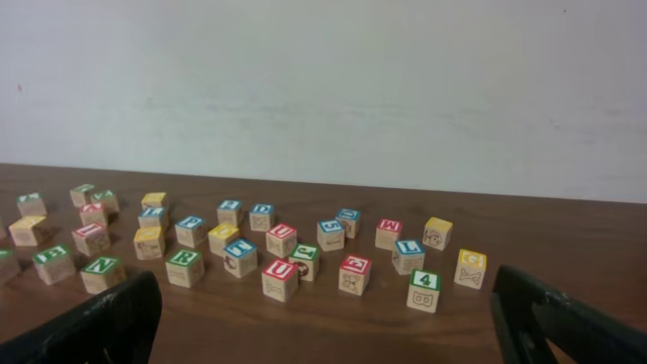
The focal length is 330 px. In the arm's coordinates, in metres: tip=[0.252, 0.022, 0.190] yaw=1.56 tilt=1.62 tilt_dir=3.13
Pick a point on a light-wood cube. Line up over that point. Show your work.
Light-wood cube: pixel (279, 274)
Spot straight below the gripper: below the image
Gap right in the image ≈ -0.047 m
Gap up in the image ≈ 0.218 m
Image right, in the arm's axes = (cos(yaw), sin(yaw)) = (cos(1.56), sin(1.56)) = (0.011, 1.000)
Image up, in the arm's axes = (-sin(yaw), cos(yaw)) = (-1.000, 0.011)
Move = gap right * image right + gap up * image up = -0.047 * (0.011, 1.000) + 0.218 * (-1.000, 0.011) = (-0.219, -0.045) m
Goal = tip + move = (0.252, 0.022) + (-0.219, -0.045) = (0.033, -0.023) m
Length of the move = sqrt((-0.219)^2 + (-0.045)^2) = 0.224 m
Lined up to begin with (within 0.02 m)? 0.224 >= 0.02, so no
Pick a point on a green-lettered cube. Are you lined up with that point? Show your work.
Green-lettered cube: pixel (104, 272)
Spot straight below the gripper: below the image
Gap right in the image ≈ -0.239 m
Gap up in the image ≈ 0.216 m
Image right, in the arm's axes = (cos(yaw), sin(yaw)) = (cos(1.56), sin(1.56)) = (0.011, 1.000)
Image up, in the arm's axes = (-sin(yaw), cos(yaw)) = (-1.000, 0.011)
Move = gap right * image right + gap up * image up = -0.239 * (0.011, 1.000) + 0.216 * (-1.000, 0.011) = (-0.219, -0.237) m
Goal = tip + move = (0.252, 0.022) + (-0.219, -0.237) = (0.033, -0.215) m
Length of the move = sqrt((-0.219)^2 + (-0.237)^2) = 0.323 m
Lined up (within 0.02 m)? 0.323 >= 0.02, so no
